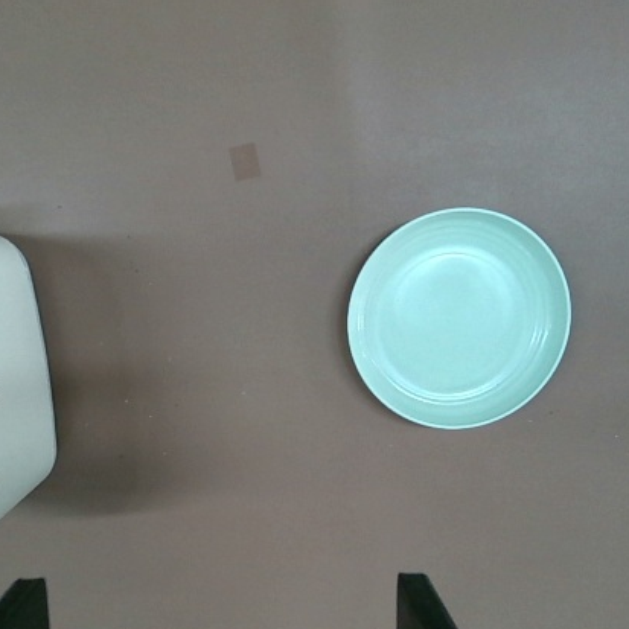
According to the wrist camera, the mint-green plate near (460,302) sits relative to the claw's center line at 9 cm up.
Along the gripper's pointing direction, the mint-green plate near (460,302) lies ahead of the fingertips by 39 cm.
The mint-green plate near (460,302) lies to the gripper's right.
